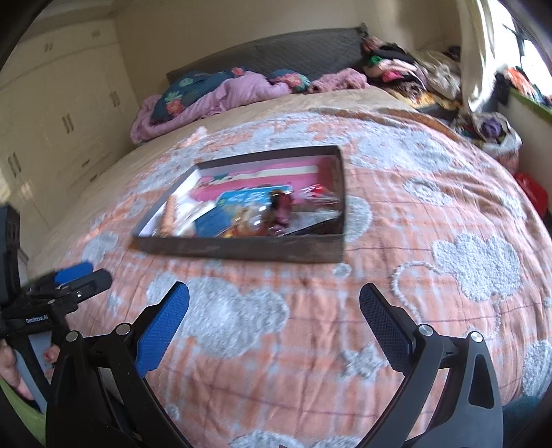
In terms of distance from the camera, does point (319, 211) exceed point (281, 182)?

No

In terms of distance from the camera, does point (204, 233) exceed point (250, 59)?

No

In terms of distance from the camera, does point (169, 133) exceed point (178, 372)?

Yes

